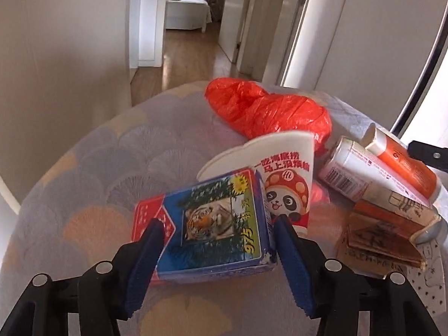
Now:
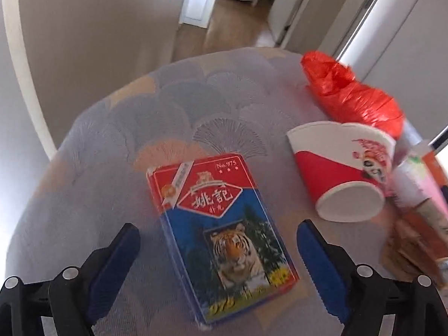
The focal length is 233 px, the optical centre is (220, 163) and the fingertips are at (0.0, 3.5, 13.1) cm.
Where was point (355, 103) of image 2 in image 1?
[263, 119]
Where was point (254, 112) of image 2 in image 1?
[164, 161]
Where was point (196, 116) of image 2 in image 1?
[108, 181]
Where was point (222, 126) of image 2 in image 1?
[132, 184]
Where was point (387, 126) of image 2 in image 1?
[310, 128]
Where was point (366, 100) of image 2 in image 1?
[275, 112]
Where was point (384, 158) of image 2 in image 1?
[303, 162]
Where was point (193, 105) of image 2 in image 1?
[106, 171]
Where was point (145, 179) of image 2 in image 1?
[73, 245]
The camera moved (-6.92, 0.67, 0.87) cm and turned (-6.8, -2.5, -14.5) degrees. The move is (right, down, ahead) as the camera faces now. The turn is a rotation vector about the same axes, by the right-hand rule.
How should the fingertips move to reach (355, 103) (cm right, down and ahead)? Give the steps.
In image 1: (263, 119)
Lens distortion: too large to triangulate
Depth ≈ 17.9 cm
Right of the camera ≈ 12.2 cm
Down from the camera ≈ -5.4 cm
From the fingertips = (right, down, depth) − fingertips = (12.2, -5.4, 17.9) − (0.0, 3.5, 13.1) = (12.2, -8.9, 4.8) cm
Would closing now pinch that exact spot? no
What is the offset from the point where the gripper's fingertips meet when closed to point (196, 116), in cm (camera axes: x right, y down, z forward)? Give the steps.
In image 1: (108, 181)
Lens distortion: too large to triangulate
Depth ≈ 18.5 cm
Right of the camera = (x − centre x) × depth ÷ focal length = (196 − 220) × 18.5 ÷ 233 = -1.9 cm
Down from the camera = (y − centre y) × depth ÷ focal length = (116 − 163) × 18.5 ÷ 233 = -3.7 cm
From the fingertips = (right, down, depth) − fingertips = (-1.9, -3.7, 18.5) − (0.0, 3.5, 13.1) = (-1.9, -7.2, 5.4) cm
Would closing now pinch that exact spot? no
